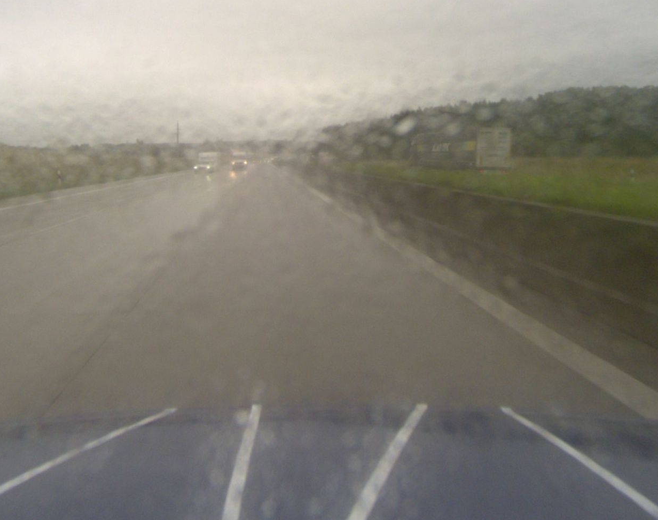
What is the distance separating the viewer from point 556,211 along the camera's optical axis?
6.22m

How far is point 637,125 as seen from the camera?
2189 inches

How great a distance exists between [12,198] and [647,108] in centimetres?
6164

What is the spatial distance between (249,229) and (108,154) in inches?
1943

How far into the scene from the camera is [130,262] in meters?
7.72

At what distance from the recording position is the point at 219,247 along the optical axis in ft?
29.2

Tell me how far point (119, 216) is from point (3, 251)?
16.9 feet

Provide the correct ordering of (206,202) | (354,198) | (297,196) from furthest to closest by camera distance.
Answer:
(297,196) → (206,202) → (354,198)

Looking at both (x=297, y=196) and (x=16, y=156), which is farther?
(x=16, y=156)

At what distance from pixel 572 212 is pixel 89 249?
7731 millimetres

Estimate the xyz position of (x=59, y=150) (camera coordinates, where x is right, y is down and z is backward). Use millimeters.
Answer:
(-26528, -10387, -43157)

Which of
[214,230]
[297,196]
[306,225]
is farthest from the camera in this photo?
[297,196]

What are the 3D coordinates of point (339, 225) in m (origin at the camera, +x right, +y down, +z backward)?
(0.15, -0.84, -11.45)

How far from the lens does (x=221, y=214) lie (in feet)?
44.5

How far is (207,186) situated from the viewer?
2688cm

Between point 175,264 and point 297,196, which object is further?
point 297,196

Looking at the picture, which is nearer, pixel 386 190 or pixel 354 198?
pixel 386 190

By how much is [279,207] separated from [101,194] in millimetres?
11837

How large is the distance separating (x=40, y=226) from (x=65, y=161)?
32.2 m

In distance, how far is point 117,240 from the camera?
9.60 meters

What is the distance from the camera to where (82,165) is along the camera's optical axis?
4124cm

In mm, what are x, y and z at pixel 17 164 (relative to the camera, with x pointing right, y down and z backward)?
(-21954, -6431, -30685)

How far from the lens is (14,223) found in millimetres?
12004
